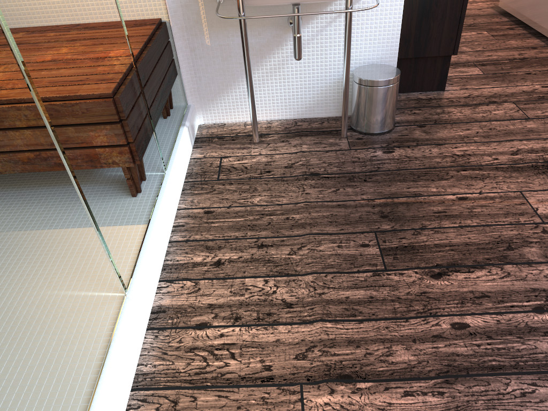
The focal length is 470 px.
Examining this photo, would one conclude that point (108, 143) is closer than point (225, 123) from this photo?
Yes

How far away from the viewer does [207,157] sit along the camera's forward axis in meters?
2.23

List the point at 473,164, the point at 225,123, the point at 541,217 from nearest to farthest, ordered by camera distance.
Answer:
the point at 541,217
the point at 473,164
the point at 225,123

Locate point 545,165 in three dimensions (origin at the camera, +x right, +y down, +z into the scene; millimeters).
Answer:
(1142, -248, 1997)

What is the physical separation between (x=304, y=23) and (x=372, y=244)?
3.78ft

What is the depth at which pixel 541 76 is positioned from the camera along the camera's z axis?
109 inches

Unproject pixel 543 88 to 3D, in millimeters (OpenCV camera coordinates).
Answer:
(1494, -756, 2629)

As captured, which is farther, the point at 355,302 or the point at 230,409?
the point at 355,302

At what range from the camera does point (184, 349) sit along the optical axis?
4.48 ft

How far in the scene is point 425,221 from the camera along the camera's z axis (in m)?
1.75

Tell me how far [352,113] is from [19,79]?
5.58ft

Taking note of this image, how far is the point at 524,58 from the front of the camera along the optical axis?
9.87ft

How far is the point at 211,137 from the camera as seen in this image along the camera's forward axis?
2.39 m

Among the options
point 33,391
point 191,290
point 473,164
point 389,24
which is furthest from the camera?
point 389,24

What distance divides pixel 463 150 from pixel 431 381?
125 centimetres

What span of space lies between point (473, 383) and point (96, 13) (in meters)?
1.40

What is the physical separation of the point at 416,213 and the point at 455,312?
0.49m

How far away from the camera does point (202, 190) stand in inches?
79.1

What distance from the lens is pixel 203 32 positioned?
221 cm

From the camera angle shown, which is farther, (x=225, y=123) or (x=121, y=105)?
(x=225, y=123)

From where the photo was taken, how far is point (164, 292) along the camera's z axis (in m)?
1.55

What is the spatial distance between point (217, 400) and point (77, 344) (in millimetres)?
399

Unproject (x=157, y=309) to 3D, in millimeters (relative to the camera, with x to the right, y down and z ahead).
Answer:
(-366, 267, 1490)
